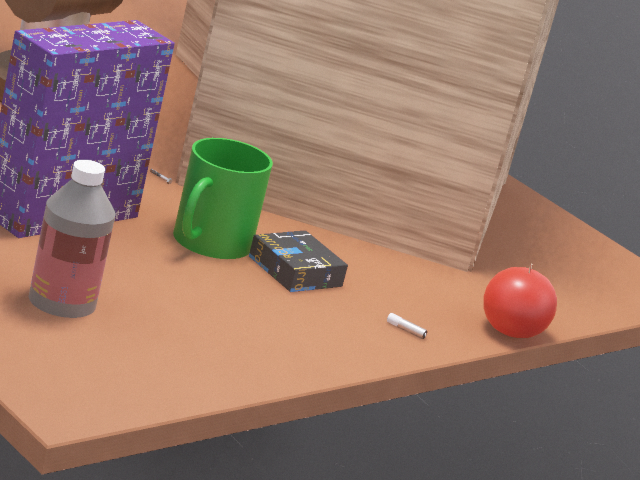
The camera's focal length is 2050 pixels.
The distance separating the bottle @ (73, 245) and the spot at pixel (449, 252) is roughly 0.51 meters.
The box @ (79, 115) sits 2.10 meters from the camera.
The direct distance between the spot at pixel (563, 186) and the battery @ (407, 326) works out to 2.24 meters.
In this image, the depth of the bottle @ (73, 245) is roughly 1.96 meters.
